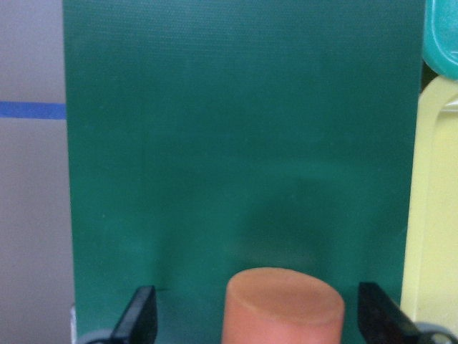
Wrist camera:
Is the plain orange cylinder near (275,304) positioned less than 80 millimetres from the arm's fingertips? Yes
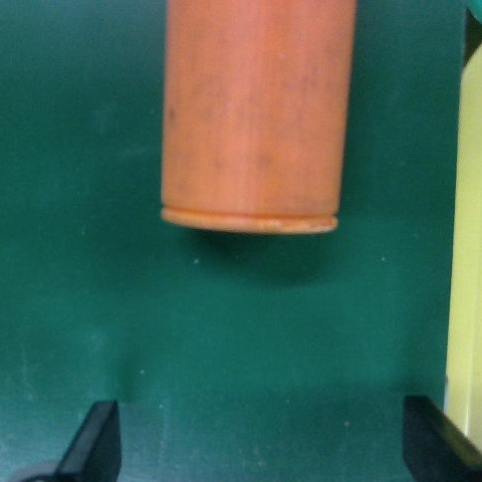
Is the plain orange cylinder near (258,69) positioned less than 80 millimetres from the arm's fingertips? No
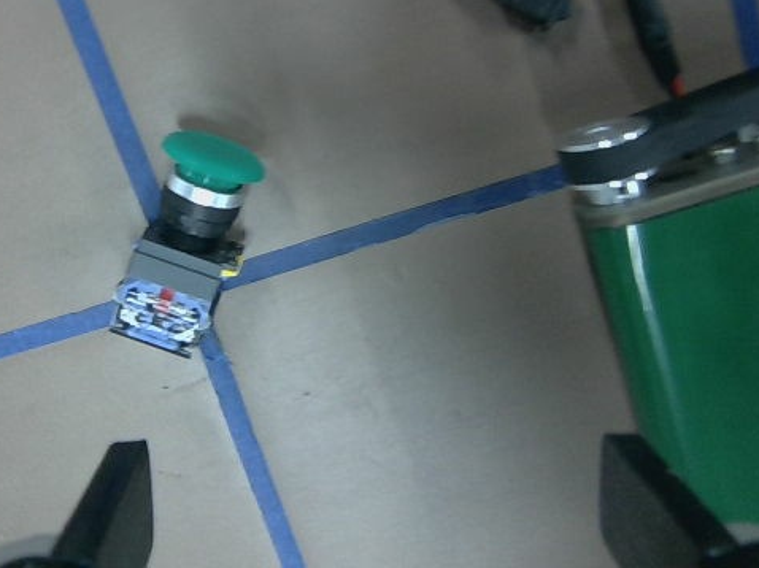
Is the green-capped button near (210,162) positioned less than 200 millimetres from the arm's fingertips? Yes
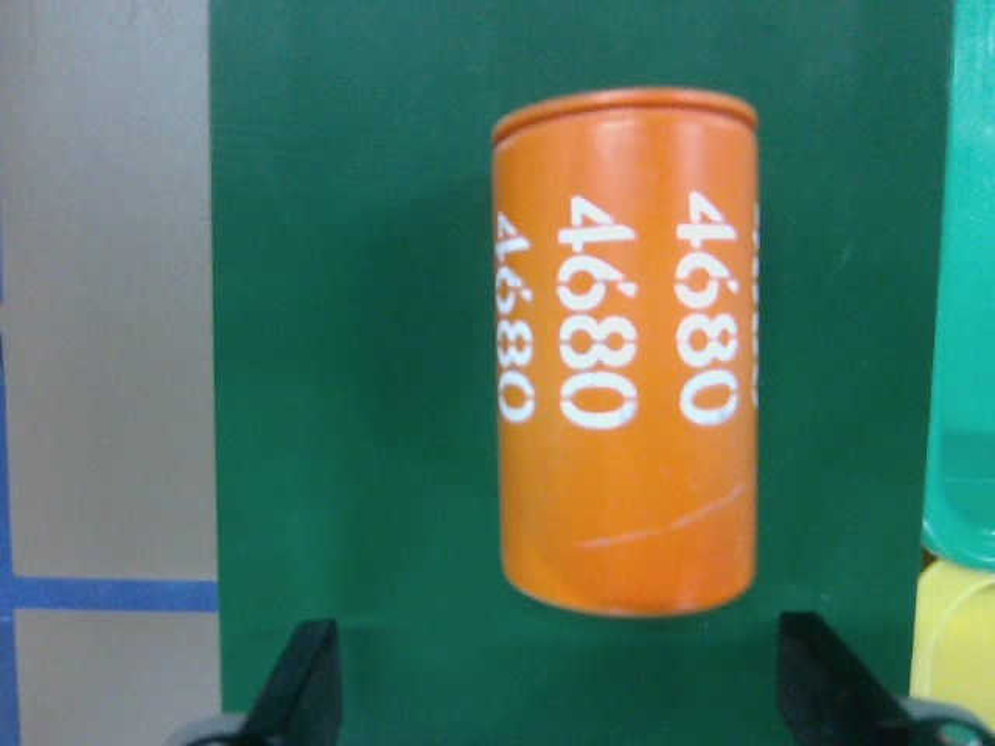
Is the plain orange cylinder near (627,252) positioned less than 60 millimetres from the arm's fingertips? No
